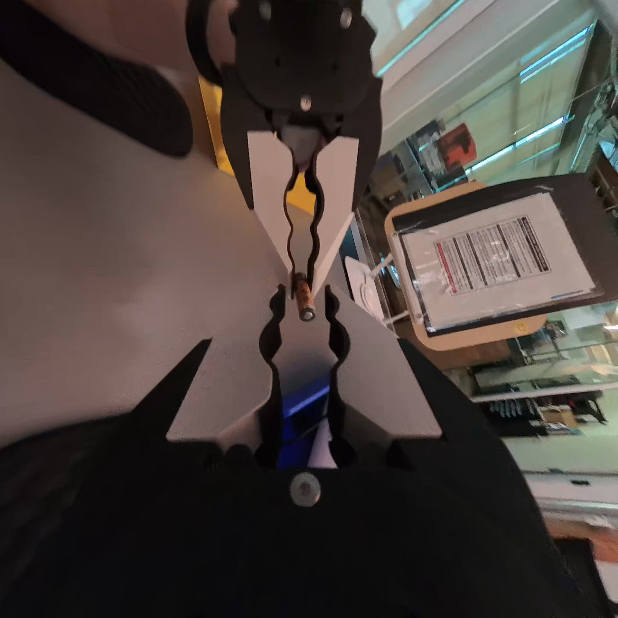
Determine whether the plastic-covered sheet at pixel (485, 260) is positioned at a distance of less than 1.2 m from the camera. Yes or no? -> Yes.
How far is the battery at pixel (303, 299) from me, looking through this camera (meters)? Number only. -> 0.163
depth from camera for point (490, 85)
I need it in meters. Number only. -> 3.296
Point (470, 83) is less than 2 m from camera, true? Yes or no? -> No.
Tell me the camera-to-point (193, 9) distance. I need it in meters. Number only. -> 0.188
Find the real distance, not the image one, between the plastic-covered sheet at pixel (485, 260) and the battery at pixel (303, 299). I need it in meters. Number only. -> 0.523
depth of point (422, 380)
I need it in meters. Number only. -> 0.078
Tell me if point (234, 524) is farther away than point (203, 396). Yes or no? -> No.
